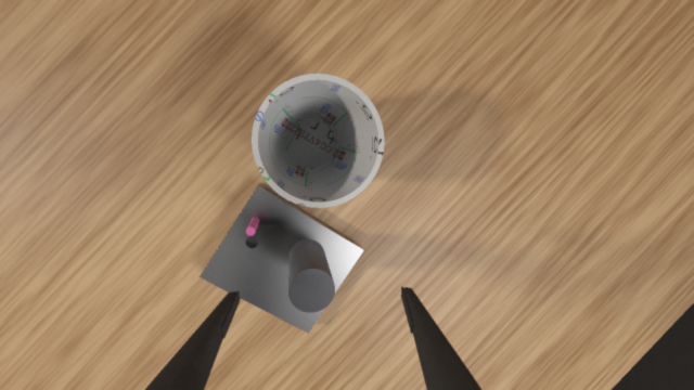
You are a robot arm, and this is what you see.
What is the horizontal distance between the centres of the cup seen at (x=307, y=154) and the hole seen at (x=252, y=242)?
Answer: 3.1 in
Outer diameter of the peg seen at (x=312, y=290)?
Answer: 1.0 in
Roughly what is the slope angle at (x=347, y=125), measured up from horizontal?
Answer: 82 deg
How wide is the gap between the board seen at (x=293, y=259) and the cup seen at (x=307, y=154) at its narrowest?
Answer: 0.8 in
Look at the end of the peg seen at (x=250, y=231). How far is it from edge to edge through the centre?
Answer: 0.2 in
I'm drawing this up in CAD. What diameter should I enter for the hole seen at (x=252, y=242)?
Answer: 0.3 in
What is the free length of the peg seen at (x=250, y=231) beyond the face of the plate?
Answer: 1.1 in
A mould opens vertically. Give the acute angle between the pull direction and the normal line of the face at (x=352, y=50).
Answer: 0 deg
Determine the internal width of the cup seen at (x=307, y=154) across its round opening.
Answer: 2.2 in
